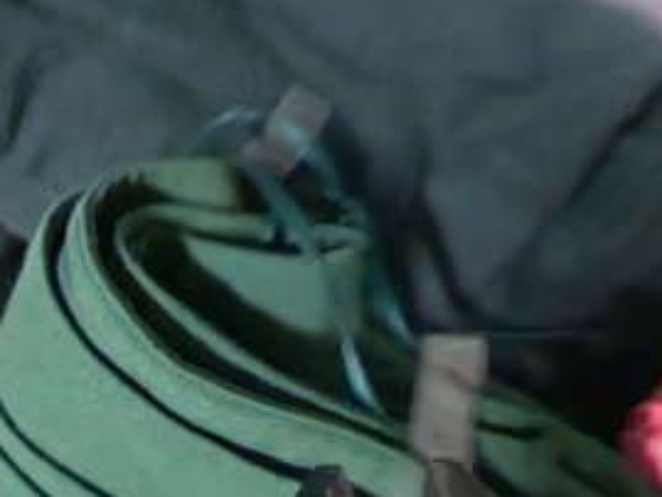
Compute the depth of the dark garments at pixel (343, 40) in camera coordinates. A rough figure will do. Don't use digits. -> Twenty-one centimetres
Compute the depth of point (429, 25) in camera coordinates. A rough figure will do. Don't use digits. -> Twenty centimetres
Compute the depth of point (589, 156) in camera coordinates. A rough figure will do. Don't use digits. -> Eighteen centimetres
Compute the depth of point (57, 421) in camera coordinates. A rough figure will do. Don't use digits. -> Fifteen centimetres
